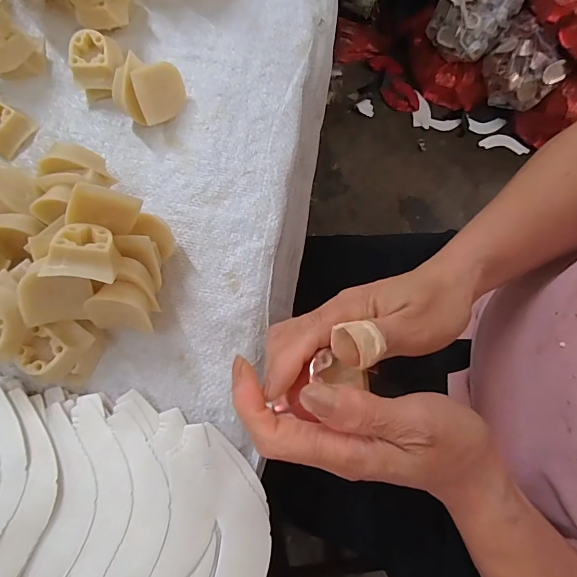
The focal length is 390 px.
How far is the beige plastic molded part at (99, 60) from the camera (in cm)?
31.8
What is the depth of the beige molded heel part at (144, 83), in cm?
30.9
